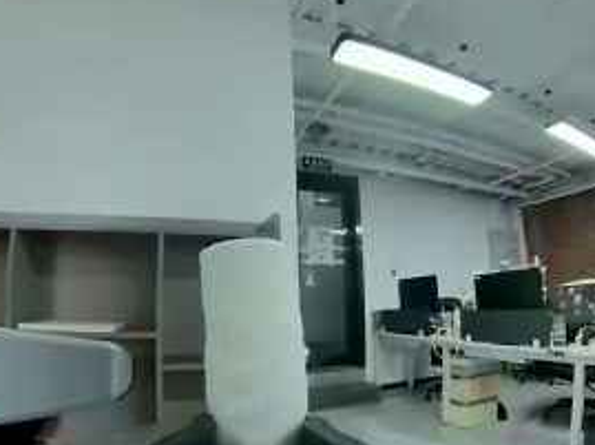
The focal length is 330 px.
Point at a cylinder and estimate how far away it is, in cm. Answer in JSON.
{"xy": [253, 339], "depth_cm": 10.3}
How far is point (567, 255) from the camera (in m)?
3.852
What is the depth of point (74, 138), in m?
0.773
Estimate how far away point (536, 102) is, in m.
2.512
